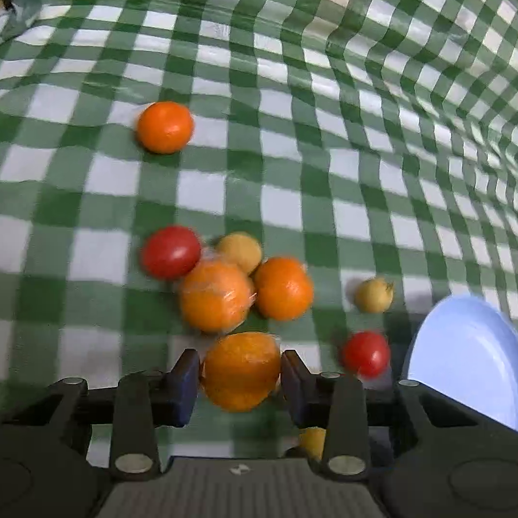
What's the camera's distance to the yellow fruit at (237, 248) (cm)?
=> 21.5 cm
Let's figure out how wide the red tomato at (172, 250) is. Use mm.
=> 35 mm
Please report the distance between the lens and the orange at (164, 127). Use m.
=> 0.226 m
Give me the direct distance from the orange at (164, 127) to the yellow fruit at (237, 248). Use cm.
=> 9.7 cm
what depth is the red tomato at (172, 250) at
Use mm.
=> 194 mm
